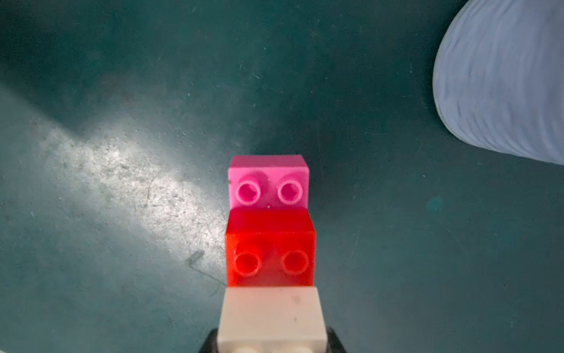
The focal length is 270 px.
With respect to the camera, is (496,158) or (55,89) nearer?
(55,89)

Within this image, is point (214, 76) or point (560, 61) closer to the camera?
point (560, 61)

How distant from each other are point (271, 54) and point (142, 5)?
0.086 m

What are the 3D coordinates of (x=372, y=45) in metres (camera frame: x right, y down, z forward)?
(0.061, -0.082, 0.194)

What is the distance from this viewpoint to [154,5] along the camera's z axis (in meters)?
0.172

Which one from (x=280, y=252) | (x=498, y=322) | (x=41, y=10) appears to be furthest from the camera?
(x=498, y=322)

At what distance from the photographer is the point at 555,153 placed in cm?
13.8

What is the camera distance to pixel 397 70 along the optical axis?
200mm

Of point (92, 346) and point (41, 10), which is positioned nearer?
point (41, 10)

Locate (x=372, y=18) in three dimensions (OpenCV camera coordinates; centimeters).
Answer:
(5.9, -9.6, 18.9)

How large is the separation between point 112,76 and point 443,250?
11.45 inches

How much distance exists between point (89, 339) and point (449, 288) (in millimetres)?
338

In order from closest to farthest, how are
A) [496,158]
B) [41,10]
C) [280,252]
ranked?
1. [280,252]
2. [41,10]
3. [496,158]

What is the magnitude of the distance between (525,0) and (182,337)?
0.319 meters

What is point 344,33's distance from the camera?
0.622 ft

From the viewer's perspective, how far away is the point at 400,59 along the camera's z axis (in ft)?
0.650

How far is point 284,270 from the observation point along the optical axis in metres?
0.099

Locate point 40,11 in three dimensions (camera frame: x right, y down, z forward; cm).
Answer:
(-15.2, -9.6, 16.5)

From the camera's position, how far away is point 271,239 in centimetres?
9.8

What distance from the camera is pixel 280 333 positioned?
8.0cm

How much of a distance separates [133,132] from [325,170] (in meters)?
0.144

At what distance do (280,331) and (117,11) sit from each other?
197 millimetres

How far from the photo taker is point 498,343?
28.6cm
